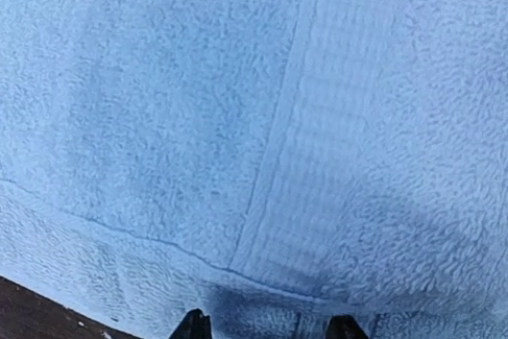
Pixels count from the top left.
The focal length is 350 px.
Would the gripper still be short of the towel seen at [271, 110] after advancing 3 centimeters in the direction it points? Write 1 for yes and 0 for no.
0
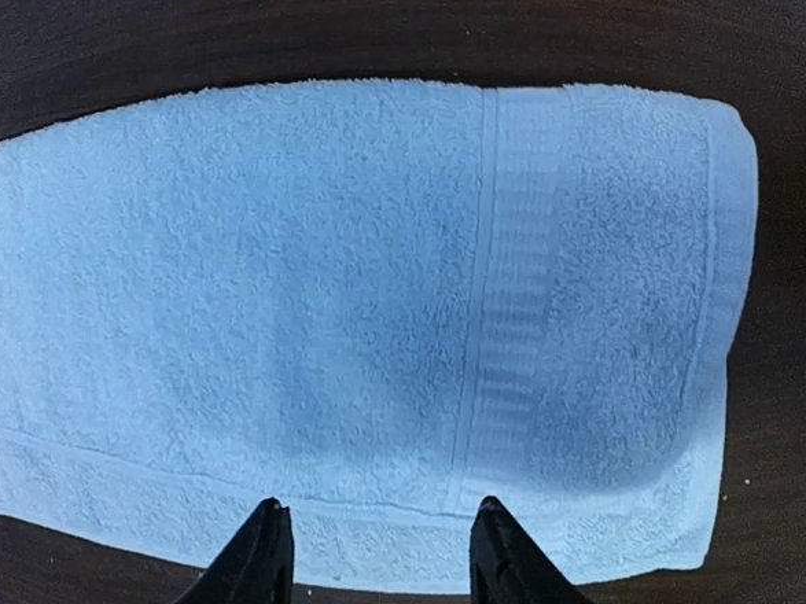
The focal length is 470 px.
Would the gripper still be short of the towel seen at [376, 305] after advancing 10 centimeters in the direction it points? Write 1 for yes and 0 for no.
0
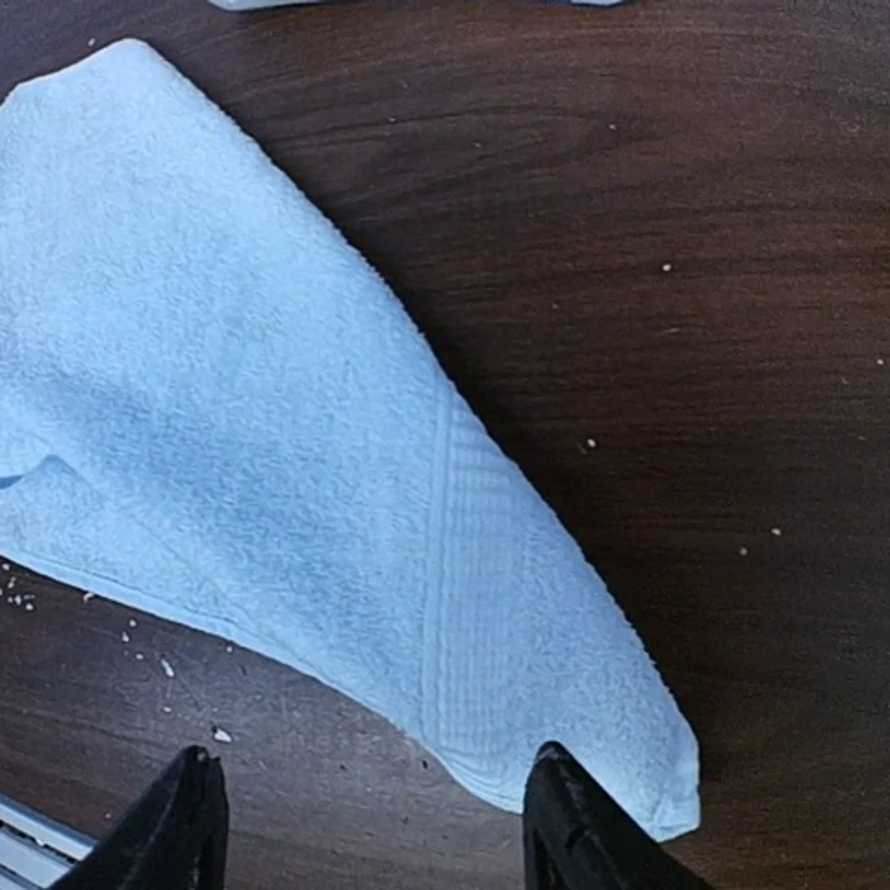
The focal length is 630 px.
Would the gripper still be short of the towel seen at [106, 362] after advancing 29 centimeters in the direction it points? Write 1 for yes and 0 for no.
0
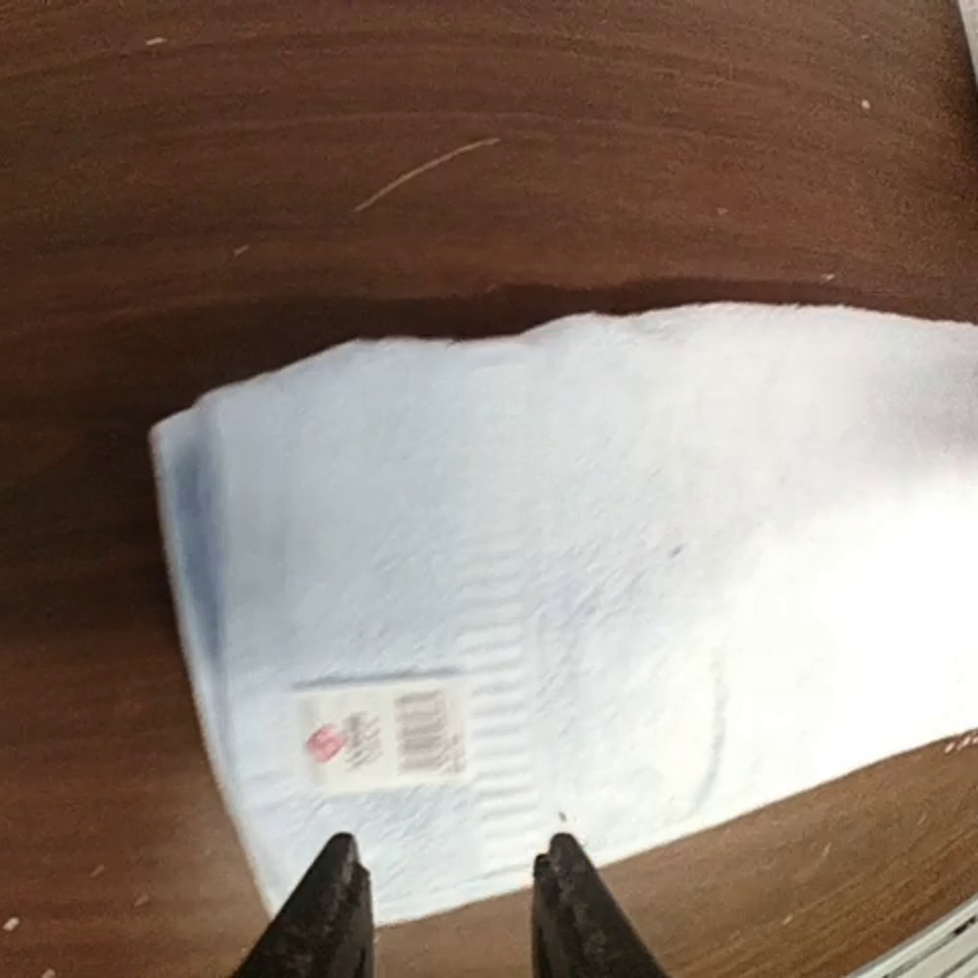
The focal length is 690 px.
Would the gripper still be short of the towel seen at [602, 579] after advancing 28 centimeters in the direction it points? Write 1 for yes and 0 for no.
0
